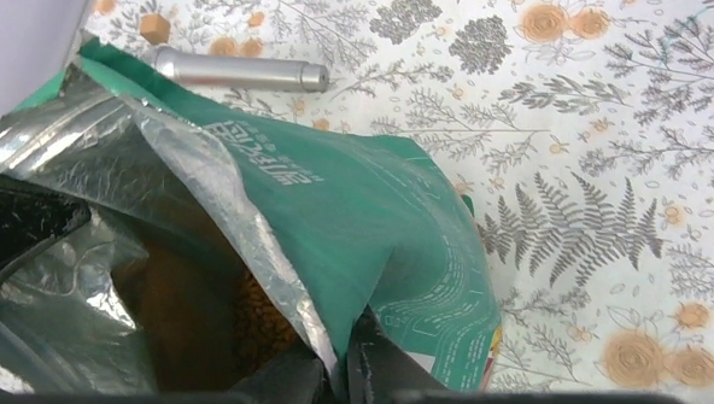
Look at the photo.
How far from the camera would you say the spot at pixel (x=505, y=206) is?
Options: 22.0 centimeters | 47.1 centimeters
47.1 centimeters
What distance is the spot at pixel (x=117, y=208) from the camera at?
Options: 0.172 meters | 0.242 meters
0.172 meters
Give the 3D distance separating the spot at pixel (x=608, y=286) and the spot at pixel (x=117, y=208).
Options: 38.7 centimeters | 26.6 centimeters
38.7 centimeters
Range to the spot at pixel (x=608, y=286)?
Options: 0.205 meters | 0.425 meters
0.425 meters
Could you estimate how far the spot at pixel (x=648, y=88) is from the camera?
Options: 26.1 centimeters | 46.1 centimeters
46.1 centimeters
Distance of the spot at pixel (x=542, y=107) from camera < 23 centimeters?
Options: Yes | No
No
